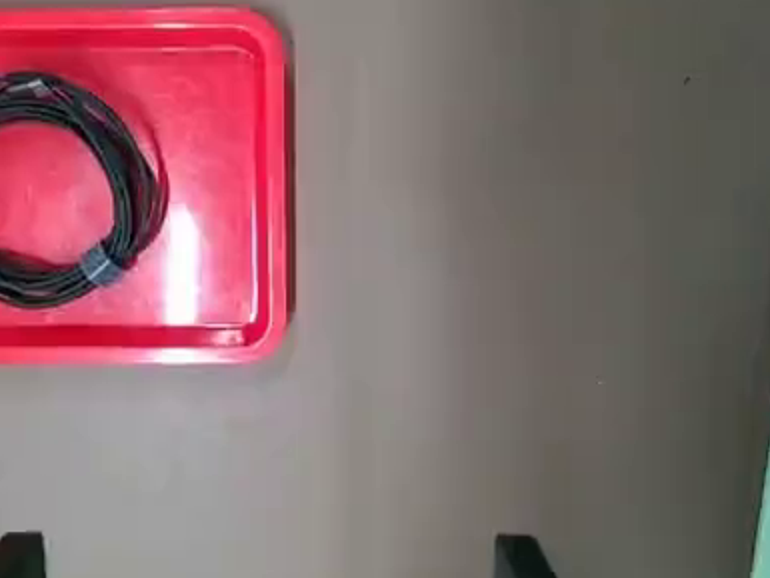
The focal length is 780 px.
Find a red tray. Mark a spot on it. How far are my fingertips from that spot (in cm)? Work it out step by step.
Where the fingertips would meet: pixel (276, 547), depth ≈ 15.6 cm
Red tray: pixel (191, 75), depth ≈ 59.1 cm
Forward = object depth − fingertip depth = 59.1 − 15.6 = 43.5 cm
Right of the fingertips ≈ -8.8 cm
Down from the fingertips ≈ -21.9 cm
Straight-line distance = √(forward² + right² + down²) = √(43.5² + (-8.8)² + (-21.9)²) = 49.5 cm
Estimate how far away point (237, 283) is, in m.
0.621
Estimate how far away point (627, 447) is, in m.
0.639
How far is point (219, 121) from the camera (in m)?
0.597
